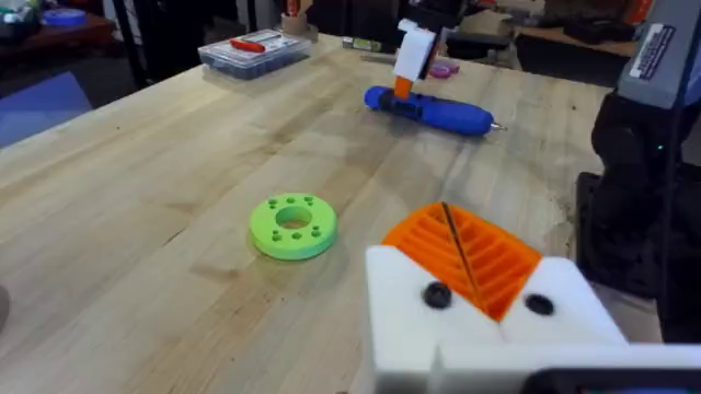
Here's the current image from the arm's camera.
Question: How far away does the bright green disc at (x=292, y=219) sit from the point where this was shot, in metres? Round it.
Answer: The camera is separated from the bright green disc at (x=292, y=219) by 0.44 metres.

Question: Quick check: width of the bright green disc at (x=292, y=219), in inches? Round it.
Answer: The estimated width of the bright green disc at (x=292, y=219) is 3 inches.

